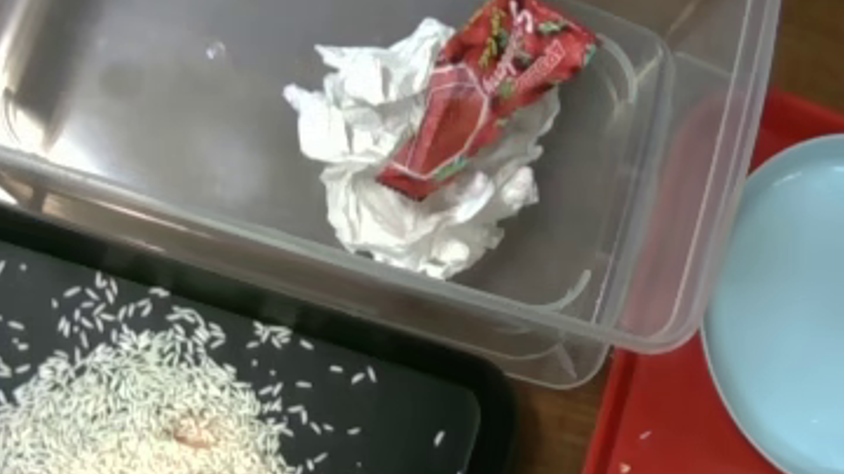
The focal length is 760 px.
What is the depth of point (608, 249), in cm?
36.9
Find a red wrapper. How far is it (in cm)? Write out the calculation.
Location: (516, 52)
Opposite edges: (437, 59), (503, 125)
Span in pixels = √((503 − 437)² + (125 − 59)²) = 93 px
Real span ≈ 4.1 cm
Depth = focal length × real span ÷ span in pixels = 760 × 4.1 ÷ 93 = 33.5 cm
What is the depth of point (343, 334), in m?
0.33
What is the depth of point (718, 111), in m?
0.30
